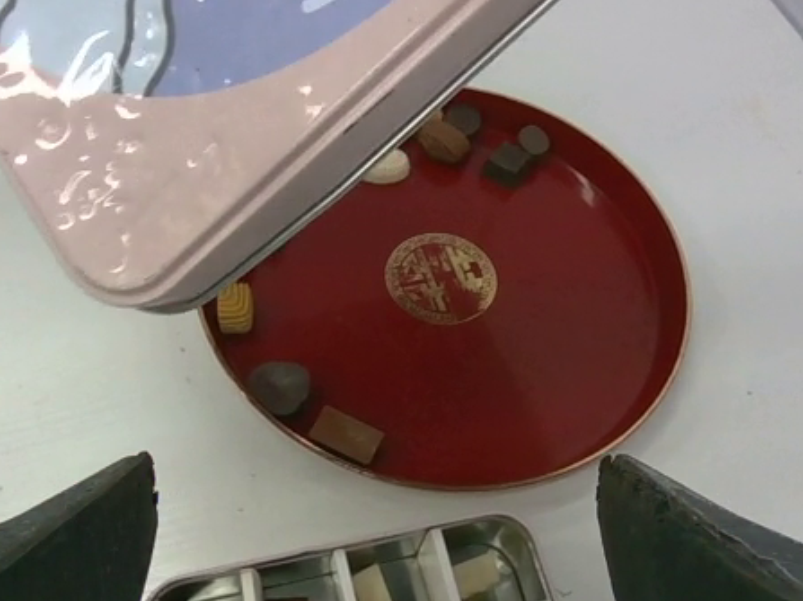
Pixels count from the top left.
Input: Panning which way, right or left, would be sensible if you want the pale pink box near (193, 83) centred in the shot?
Output: left
Input: In which direction, left or right, would the pale pink box near (193, 83) travel across the frame if it were taken away from the middle?
Output: left
